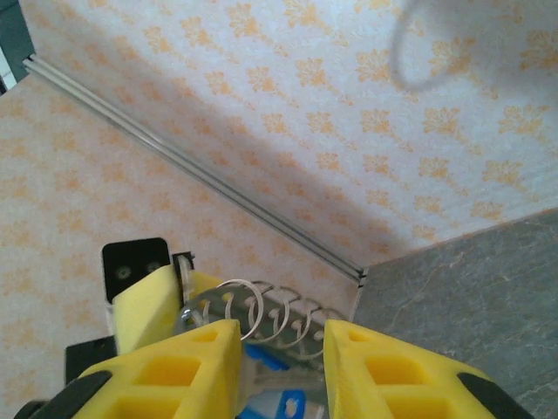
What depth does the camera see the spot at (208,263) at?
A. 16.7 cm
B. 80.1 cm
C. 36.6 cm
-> B
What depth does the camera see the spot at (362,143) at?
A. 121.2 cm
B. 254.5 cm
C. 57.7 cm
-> C
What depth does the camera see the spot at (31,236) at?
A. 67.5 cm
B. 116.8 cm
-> A
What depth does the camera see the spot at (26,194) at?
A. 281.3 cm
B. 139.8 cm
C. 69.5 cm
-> C
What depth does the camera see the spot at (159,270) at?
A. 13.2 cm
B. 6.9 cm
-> A
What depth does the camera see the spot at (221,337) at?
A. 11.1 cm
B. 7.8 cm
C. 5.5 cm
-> B
